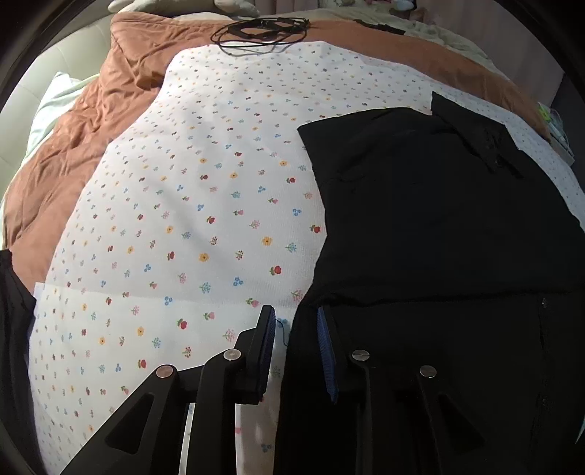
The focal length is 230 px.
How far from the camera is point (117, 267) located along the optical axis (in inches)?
6.27

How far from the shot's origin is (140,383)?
4.45 inches

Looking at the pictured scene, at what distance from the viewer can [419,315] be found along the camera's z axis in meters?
0.13

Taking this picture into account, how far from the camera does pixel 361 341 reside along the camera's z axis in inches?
4.91

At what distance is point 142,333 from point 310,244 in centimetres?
14.5

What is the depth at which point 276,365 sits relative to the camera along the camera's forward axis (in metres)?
0.13

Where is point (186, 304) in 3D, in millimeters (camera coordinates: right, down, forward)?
(-76, 36, 144)

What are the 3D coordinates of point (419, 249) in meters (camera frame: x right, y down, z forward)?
(0.086, -0.003, 0.138)

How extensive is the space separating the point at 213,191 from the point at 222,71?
0.30 metres

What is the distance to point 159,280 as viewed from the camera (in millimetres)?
153

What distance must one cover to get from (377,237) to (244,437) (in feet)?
0.52

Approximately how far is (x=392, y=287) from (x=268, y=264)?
0.09 m

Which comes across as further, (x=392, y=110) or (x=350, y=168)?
(x=392, y=110)

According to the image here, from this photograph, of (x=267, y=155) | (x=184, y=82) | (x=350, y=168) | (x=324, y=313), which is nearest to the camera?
(x=324, y=313)

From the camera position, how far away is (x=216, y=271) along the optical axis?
15.7 centimetres

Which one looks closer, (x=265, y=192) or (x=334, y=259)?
(x=334, y=259)

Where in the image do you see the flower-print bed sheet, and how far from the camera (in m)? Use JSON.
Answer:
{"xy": [183, 219], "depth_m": 0.179}

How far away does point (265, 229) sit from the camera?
174 millimetres
